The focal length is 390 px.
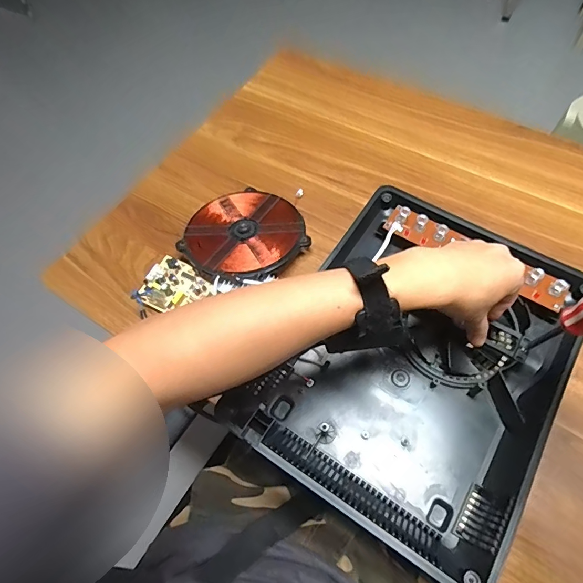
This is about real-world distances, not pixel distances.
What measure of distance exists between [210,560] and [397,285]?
14.65 inches

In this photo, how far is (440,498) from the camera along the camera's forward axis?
0.36 metres

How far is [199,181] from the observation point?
1.978 ft

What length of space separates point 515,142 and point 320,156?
0.30m

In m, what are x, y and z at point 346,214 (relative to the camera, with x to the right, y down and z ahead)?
(0.079, -0.110, 0.559)

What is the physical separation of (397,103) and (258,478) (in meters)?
0.61

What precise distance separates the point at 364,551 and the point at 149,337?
15.78 inches

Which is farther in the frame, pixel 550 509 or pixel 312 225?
pixel 312 225

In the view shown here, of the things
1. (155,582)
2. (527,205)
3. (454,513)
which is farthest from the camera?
(527,205)

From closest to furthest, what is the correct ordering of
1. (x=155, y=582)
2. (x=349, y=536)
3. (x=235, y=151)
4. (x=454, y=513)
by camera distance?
(x=454, y=513) → (x=155, y=582) → (x=349, y=536) → (x=235, y=151)

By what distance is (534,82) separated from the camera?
5.926 ft

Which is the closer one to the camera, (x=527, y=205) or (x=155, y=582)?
(x=155, y=582)

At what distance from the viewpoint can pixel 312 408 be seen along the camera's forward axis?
41.1 cm

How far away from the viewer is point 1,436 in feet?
0.80

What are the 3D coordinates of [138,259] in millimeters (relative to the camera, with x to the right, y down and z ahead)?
(-210, -44, 555)

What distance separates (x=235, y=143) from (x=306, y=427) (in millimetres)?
447

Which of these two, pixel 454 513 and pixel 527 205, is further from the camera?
pixel 527 205

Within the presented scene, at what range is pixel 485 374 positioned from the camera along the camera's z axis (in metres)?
0.41

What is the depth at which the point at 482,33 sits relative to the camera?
6.410ft

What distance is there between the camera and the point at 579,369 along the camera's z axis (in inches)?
16.63

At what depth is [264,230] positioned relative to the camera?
20.70 inches

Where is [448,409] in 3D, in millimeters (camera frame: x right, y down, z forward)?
(161, 121, 396)

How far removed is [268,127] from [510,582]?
25.81 inches
